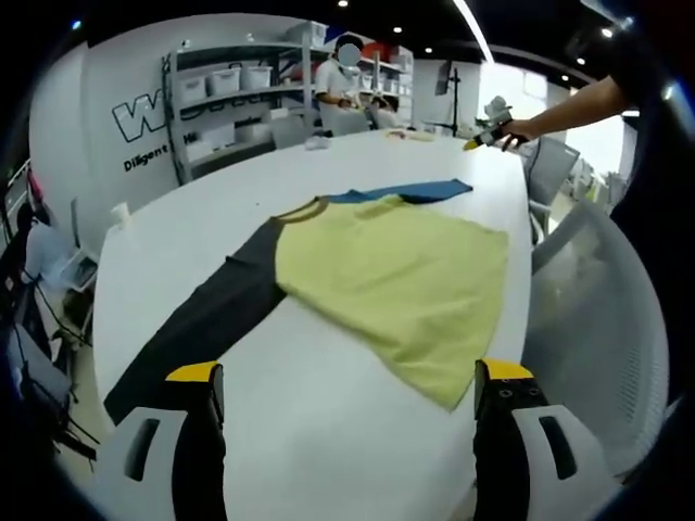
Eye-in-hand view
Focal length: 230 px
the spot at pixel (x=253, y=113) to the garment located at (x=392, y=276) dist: 117.8 in
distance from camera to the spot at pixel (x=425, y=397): 7.1 in
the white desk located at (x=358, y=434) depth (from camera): 6.1 in
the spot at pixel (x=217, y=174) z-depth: 33.2 in
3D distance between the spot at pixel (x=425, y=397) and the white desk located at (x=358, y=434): 2.8 in
